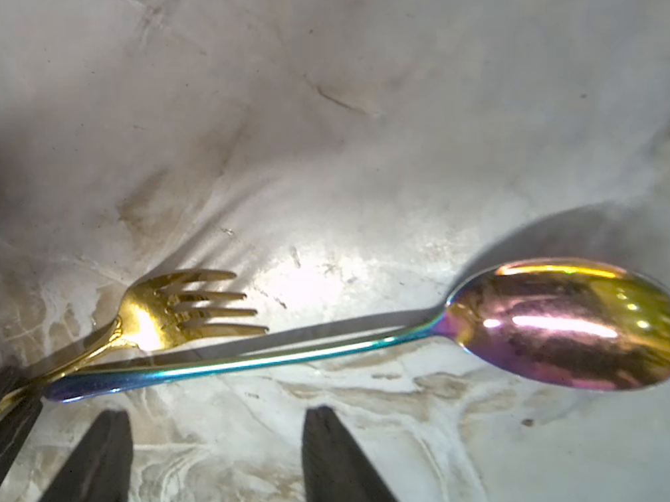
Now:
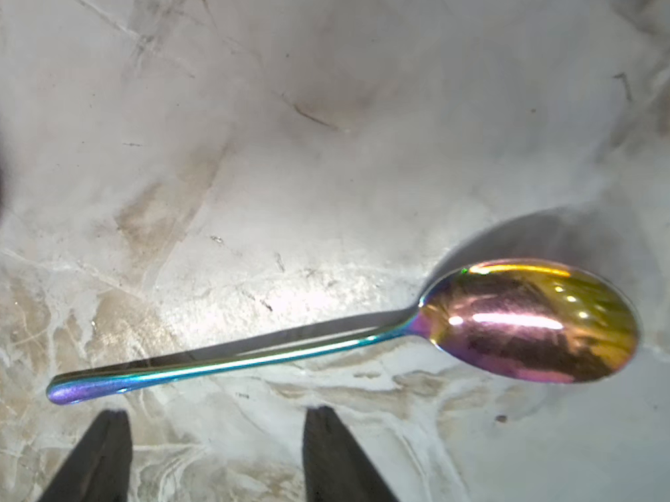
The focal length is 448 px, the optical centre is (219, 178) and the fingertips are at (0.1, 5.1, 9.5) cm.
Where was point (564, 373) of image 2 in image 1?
[606, 380]
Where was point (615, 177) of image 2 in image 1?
[668, 170]
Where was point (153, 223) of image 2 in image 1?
[158, 213]
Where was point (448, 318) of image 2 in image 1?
[481, 320]
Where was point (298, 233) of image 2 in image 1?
[317, 226]
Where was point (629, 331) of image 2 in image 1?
out of view
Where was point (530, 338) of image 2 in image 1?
[568, 342]
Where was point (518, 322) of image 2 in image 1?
[554, 325]
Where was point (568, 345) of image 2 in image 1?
[614, 352]
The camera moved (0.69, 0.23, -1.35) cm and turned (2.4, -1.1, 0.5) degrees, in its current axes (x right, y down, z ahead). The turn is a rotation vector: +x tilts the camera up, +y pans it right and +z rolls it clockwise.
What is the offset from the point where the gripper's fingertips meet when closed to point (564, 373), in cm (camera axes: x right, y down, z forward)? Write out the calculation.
In image 1: (606, 380)
Lens distortion: small
Without the rotation = (606, 380) rotated by (-2.4, 1.1, -0.5) degrees = (631, 403)
Shift in x = 631 - 564 = 67 px
Pixels from centre = 631 - 219 = 412 px
Depth = (focal length * move right - pixels from centre * move ahead) / shift = (448 * 0.69 - 412 * (-1.35)) / 67 = (309.12 - (-556.2)) / 67 = 865.32 / 67 = 12.9 cm
Right of the camera: about 10.0 cm
Down from the camera: about 5.2 cm
Offset = (right, down, depth) - fingertips = (10.0, 5.2, 12.9) - (0.1, 5.1, 9.5) = (9.9, 0.1, 3.4) cm
Between the fingers? no
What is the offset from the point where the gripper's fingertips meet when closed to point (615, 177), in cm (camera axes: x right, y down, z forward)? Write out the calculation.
In image 1: (668, 170)
Lens distortion: small
Without the rotation = (668, 170) rotated by (-2.4, 1.1, -0.5) degrees = (686, 185)
Shift in x = 686 - 615 = 71 px
Pixels from centre = 686 - 219 = 467 px
Depth = (focal length * move right - pixels from centre * move ahead) / shift = (448 * 0.69 - 467 * (-1.35)) / 71 = (309.12 - (-630.45)) / 71 = 939.57 / 71 = 13.2 cm
Right of the camera = (x - centre x) * depth / focal length = (615 - 219) * 13.2 / 448 = 11.7 cm
Down from the camera = (y - centre y) * depth / focal length = (177 - 178) * 13.2 / 448 = 0.0 cm
Offset = (right, down, depth) - fingertips = (11.7, 0.0, 13.2) - (0.1, 5.1, 9.5) = (11.6, -5.1, 3.7) cm
Between the fingers? no
